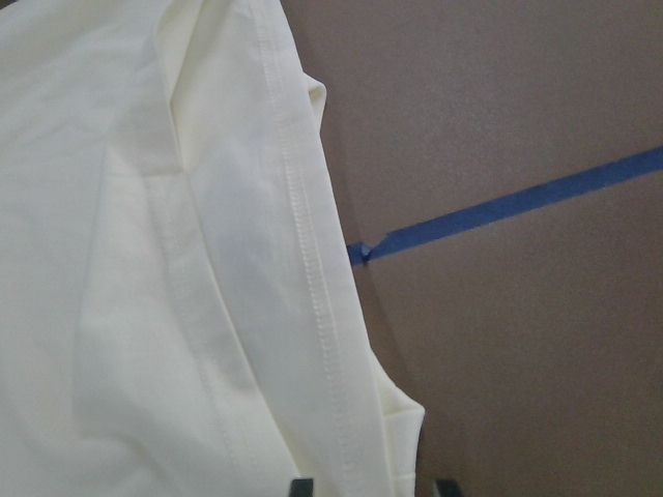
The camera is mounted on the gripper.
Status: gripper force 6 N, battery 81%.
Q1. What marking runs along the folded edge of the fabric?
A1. A line of stitching runs along the edge of the fabric.

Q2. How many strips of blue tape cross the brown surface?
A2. One strip

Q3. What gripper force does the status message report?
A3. The reported gripper force is 6 N.

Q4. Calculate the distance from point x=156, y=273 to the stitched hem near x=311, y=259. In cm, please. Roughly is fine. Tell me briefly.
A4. Between point x=156, y=273 and the stitched hem near x=311, y=259, the distance is 7 cm.

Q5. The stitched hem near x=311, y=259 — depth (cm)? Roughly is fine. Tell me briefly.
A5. The stitched hem near x=311, y=259 sits 21 cm from the camera.

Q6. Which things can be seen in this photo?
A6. A folded white cloth, a strip of blue tape, a brown surface and the dark tips of a gripper are in view.

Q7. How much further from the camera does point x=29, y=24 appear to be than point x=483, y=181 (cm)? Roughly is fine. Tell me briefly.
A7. Seen from the camera, point x=29, y=24 lies further off than point x=483, y=181 by about 11 cm.

